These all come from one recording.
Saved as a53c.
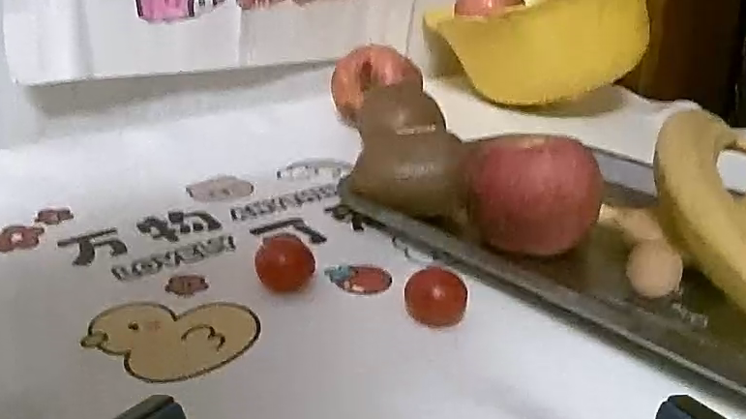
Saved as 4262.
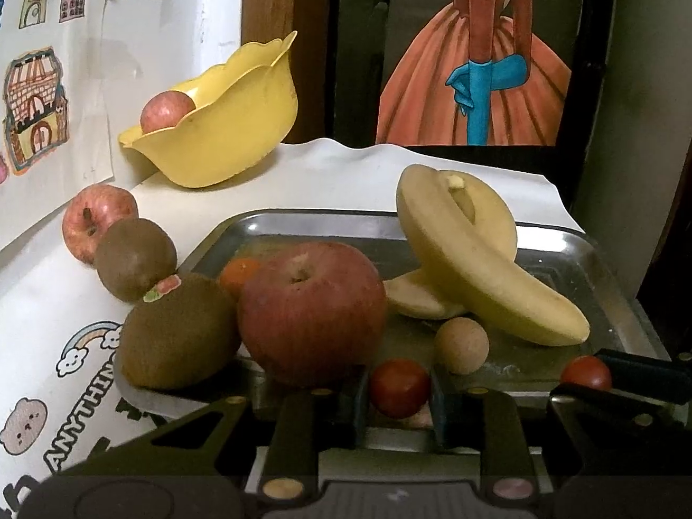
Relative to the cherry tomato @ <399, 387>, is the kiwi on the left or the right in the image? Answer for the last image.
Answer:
left
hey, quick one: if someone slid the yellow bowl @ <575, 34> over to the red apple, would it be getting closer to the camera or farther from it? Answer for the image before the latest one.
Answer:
closer
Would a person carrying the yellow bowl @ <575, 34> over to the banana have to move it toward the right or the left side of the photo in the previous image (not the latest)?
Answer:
right
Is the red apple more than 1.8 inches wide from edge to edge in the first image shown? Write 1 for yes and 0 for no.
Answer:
1
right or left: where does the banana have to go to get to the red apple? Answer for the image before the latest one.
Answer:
left
